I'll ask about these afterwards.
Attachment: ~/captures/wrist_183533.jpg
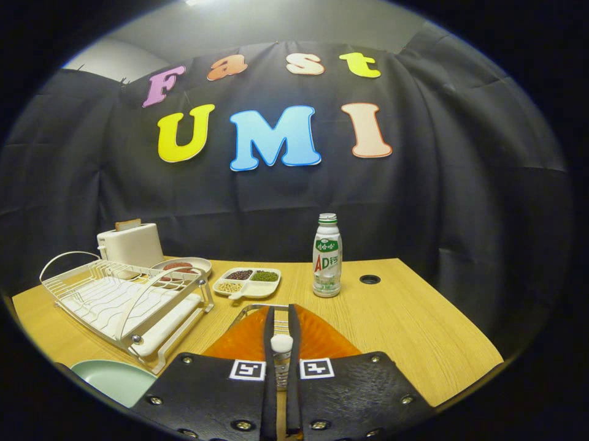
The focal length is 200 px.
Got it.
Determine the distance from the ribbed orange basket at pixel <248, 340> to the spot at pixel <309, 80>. 1.009 meters
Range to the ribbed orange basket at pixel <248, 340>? 0.088 meters
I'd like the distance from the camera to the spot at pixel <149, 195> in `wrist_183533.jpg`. 0.727 meters
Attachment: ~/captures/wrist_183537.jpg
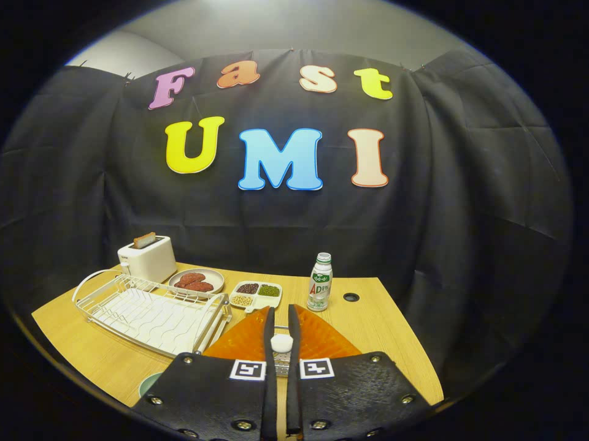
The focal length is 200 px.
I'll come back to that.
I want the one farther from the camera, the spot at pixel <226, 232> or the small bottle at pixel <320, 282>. the spot at pixel <226, 232>
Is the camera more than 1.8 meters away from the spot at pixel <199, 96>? nope
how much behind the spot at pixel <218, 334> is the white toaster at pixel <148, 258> 0.144 meters
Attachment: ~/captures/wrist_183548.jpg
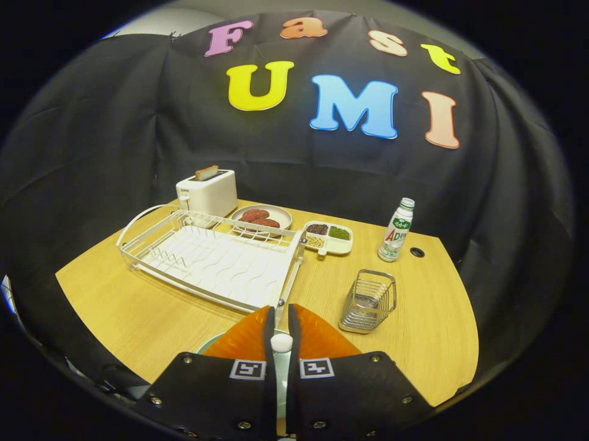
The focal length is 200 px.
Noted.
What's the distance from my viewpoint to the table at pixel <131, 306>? 0.265 meters
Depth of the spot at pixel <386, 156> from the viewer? 0.706 meters
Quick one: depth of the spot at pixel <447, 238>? 0.748 meters
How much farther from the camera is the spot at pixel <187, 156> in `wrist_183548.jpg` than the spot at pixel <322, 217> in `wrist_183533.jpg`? 0.452 meters
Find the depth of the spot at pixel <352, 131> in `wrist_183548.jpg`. 0.695 meters
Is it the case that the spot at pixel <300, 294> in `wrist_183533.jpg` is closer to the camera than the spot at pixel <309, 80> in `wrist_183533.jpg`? yep
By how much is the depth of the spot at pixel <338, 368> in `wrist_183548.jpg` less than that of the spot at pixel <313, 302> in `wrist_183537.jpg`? 0.460 meters
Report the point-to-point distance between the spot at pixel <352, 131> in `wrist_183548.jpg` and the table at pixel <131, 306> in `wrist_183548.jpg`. 0.919 meters
